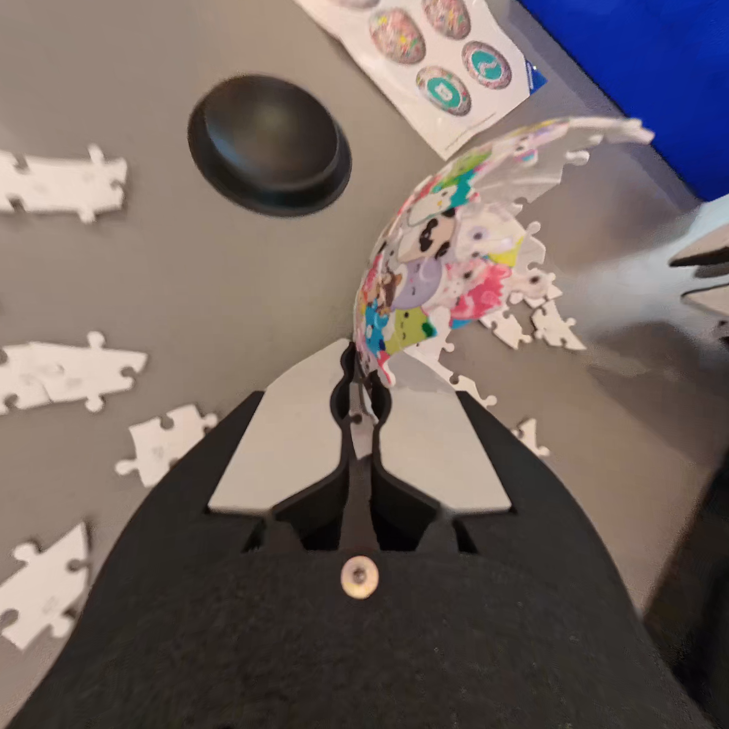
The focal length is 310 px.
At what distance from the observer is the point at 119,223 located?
15.0 cm

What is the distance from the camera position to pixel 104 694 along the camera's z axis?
38 millimetres

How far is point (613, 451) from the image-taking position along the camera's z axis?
0.677 ft

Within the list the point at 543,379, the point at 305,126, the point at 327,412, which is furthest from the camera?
the point at 543,379

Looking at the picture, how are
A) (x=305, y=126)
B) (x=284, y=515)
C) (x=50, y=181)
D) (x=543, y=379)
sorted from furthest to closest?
(x=543, y=379) → (x=305, y=126) → (x=50, y=181) → (x=284, y=515)

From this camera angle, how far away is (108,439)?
13.2cm

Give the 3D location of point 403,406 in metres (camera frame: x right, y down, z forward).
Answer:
(0.011, 0.012, 0.089)

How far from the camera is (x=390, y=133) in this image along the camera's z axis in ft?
0.677

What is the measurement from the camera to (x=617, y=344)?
22.5cm

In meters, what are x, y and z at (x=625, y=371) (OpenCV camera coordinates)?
(0.190, 0.005, 0.222)

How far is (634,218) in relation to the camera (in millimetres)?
257

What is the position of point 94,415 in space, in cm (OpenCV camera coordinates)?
(-11.7, 2.2, 13.2)

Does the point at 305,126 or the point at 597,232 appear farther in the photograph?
the point at 597,232

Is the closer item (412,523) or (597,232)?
(412,523)

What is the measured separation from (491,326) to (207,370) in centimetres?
16.8

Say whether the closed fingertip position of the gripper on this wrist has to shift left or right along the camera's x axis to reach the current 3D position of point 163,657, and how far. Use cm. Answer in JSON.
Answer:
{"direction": "left", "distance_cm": 2.6}

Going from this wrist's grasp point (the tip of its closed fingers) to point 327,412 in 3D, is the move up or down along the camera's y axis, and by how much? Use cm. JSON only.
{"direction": "down", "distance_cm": 2.3}

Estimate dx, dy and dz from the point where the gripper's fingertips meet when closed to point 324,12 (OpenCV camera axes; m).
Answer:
(-0.026, -0.233, 0.067)

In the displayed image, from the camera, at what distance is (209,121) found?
159 millimetres

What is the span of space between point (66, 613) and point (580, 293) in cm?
32.9

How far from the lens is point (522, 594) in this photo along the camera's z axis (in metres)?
0.047

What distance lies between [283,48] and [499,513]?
0.280 m

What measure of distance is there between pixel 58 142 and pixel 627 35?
40.3cm

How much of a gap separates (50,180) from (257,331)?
0.115 meters

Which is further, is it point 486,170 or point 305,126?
point 305,126

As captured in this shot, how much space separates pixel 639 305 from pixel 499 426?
0.809 feet

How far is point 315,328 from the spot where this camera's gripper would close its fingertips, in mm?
36
